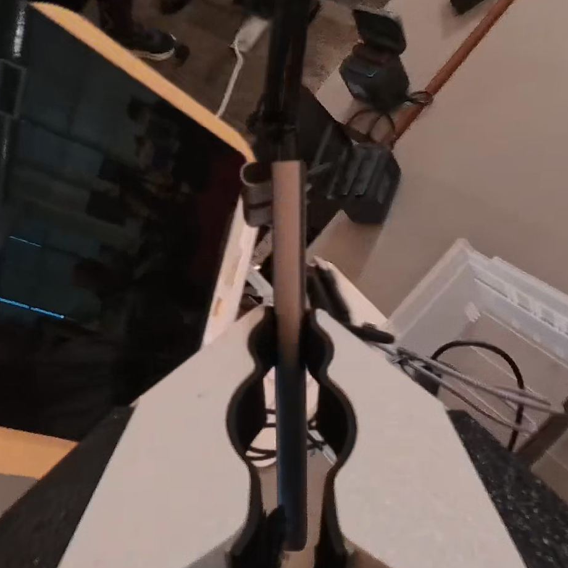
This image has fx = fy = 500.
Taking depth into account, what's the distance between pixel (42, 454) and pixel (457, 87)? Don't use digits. fifty-nine centimetres
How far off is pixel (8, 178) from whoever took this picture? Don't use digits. thirty-six centimetres
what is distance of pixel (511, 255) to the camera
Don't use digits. fifty centimetres
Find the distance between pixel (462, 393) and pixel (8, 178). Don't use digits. forty-one centimetres
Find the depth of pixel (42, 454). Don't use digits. thirty-four centimetres
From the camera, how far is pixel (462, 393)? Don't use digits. forty-five centimetres
